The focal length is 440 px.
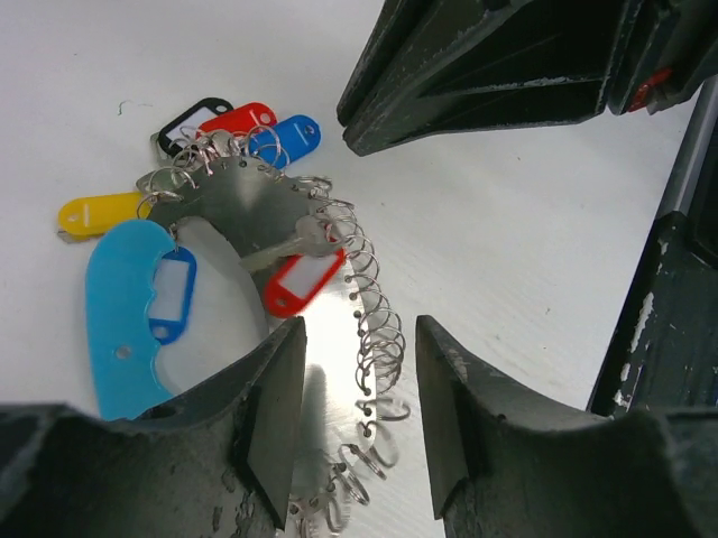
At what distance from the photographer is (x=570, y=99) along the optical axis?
12.8 centimetres

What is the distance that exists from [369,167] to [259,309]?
10.8 centimetres

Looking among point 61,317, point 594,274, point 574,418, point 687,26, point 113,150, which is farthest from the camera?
point 594,274

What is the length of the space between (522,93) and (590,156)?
22.0 centimetres

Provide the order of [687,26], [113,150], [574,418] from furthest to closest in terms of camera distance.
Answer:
1. [113,150]
2. [687,26]
3. [574,418]

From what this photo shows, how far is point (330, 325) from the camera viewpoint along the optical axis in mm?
217

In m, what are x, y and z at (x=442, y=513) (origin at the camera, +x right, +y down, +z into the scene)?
(0.017, 0.056, 0.099)

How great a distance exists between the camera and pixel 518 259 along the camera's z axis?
0.268 meters

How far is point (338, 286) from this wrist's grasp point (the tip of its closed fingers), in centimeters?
7.5

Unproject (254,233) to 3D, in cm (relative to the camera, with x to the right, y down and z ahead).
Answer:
(-5.5, -1.7, 21.6)

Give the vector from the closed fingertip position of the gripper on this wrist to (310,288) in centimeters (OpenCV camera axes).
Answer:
(-2.4, -0.9, 6.3)

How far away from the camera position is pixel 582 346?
259mm

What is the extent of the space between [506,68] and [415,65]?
2.5 centimetres

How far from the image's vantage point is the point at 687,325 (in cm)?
28.2

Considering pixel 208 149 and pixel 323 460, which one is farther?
pixel 208 149

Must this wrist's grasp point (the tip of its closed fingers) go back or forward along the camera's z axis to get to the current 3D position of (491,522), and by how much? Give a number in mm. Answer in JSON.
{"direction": "back", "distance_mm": 81}

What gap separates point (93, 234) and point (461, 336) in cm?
19.3

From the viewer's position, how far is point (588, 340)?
0.262 meters

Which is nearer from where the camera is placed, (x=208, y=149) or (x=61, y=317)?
(x=61, y=317)

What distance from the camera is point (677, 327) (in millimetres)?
279

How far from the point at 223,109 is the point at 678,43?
218 millimetres

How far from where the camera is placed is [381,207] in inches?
10.04

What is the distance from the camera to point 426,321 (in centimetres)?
13.6

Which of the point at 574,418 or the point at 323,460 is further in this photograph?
the point at 323,460

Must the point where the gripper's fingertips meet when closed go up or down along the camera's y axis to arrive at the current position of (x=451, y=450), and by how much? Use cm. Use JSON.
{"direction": "down", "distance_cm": 1.7}

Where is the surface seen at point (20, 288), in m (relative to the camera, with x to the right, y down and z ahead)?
(-0.154, 0.009, 0.193)

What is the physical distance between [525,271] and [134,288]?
0.214 meters
